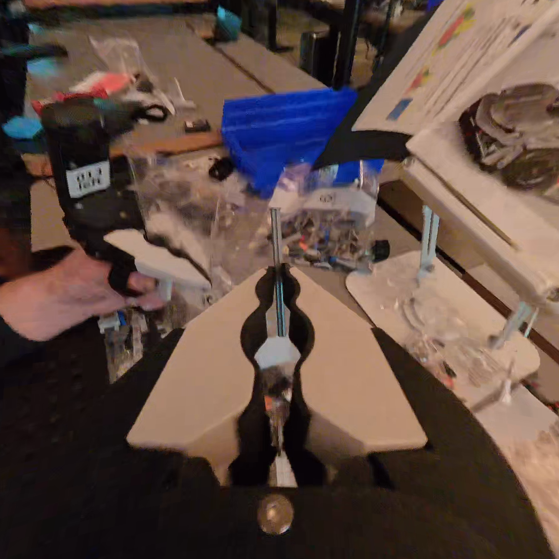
Q: I'd like the distance from the camera to pixel (531, 168). Use millimeters. Number only.
A: 260
Q: Range to pixel (5, 95), in millimeters? Number only.
A: 1052
Q: pixel (431, 450) further from lens than pixel (25, 182)
Return a boolean.
A: false
